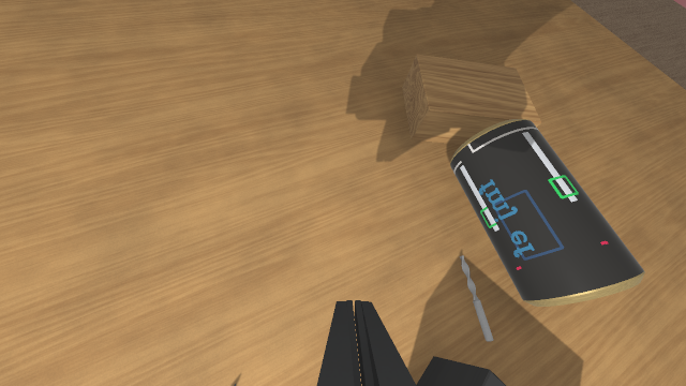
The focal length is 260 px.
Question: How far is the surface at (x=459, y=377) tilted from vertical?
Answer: Approximately 0°.

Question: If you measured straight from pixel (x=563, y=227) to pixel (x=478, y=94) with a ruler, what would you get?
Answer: Approximately 13.4 cm.

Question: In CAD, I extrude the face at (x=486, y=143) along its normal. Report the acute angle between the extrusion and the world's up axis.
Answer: Approximately 50°.

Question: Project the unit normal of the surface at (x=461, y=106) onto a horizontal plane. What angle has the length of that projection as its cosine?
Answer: Approximately 90°.

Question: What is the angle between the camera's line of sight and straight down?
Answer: Approximately 28°.

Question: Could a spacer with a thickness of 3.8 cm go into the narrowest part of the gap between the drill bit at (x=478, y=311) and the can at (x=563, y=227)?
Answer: No.

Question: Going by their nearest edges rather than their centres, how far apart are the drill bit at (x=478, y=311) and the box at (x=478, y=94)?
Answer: Approximately 11.1 cm.

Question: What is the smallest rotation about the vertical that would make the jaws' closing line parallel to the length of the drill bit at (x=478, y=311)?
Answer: Approximately 82°.

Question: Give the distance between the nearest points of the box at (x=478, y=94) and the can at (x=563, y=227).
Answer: Approximately 1.6 cm.

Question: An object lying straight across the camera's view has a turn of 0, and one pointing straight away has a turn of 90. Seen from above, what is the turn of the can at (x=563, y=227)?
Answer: Approximately 73°.

